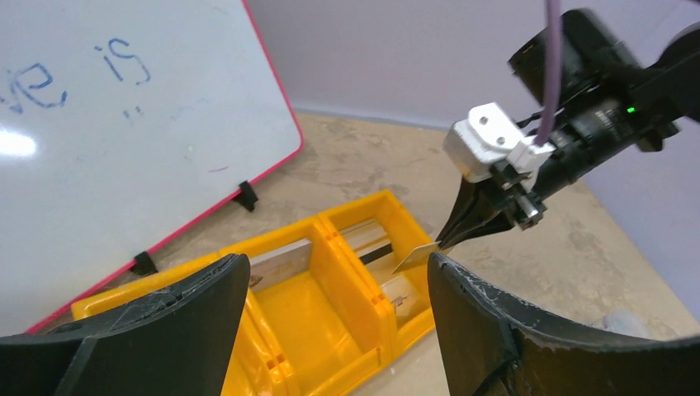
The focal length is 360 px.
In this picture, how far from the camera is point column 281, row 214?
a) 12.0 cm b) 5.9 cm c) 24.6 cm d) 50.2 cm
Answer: d
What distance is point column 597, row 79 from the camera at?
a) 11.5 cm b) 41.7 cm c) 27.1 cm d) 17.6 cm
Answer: c
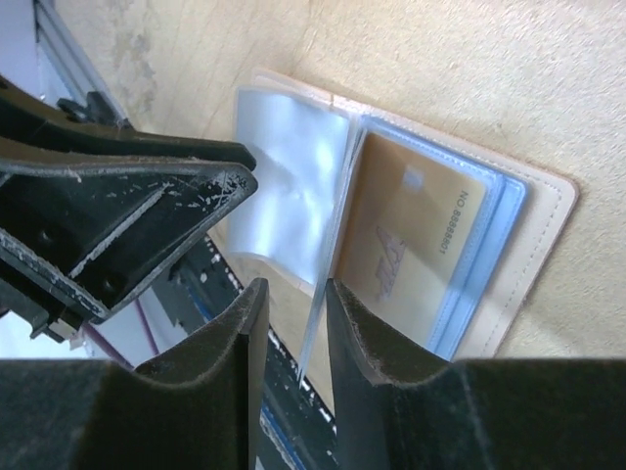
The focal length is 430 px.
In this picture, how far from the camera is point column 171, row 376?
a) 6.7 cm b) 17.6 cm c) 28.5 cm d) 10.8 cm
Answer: a
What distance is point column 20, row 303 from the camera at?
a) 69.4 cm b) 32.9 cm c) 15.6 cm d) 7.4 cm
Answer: c
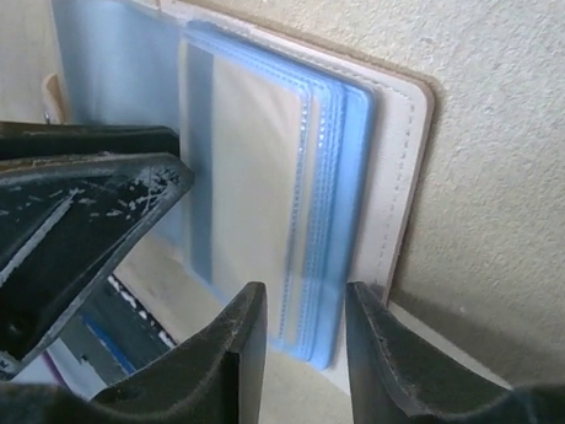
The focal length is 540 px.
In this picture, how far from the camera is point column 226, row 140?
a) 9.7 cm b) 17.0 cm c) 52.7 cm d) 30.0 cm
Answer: b
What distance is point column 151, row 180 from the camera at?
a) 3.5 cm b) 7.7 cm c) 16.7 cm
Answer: c
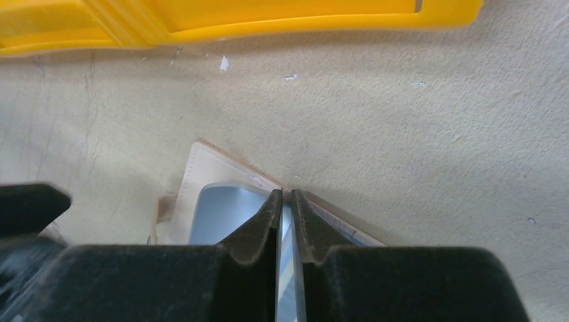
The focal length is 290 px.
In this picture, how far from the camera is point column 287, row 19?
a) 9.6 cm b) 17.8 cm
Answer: a
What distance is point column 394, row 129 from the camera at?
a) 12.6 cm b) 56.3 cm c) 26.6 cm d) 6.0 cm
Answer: a
